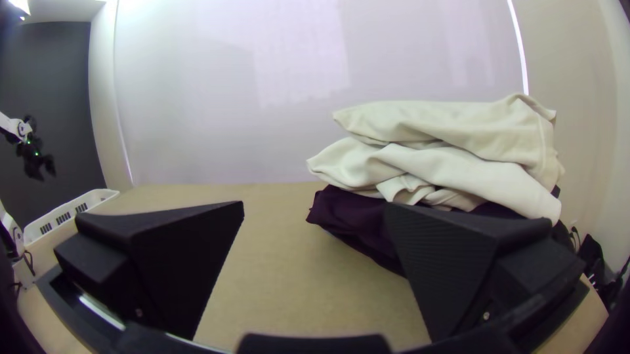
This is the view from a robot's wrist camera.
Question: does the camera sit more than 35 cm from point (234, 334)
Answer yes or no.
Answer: No

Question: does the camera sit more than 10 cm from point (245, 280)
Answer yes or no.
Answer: Yes

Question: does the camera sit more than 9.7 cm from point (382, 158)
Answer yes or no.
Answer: Yes

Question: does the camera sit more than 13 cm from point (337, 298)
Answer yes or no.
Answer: Yes

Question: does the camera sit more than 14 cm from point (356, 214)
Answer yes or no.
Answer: Yes

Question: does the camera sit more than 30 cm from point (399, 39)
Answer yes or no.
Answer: Yes

